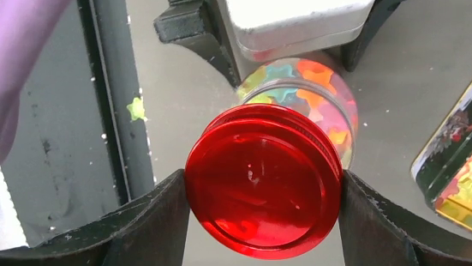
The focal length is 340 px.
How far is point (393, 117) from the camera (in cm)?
27.8
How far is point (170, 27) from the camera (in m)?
0.147
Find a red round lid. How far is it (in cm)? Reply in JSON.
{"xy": [263, 172], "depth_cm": 13.2}
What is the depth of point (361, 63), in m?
0.265
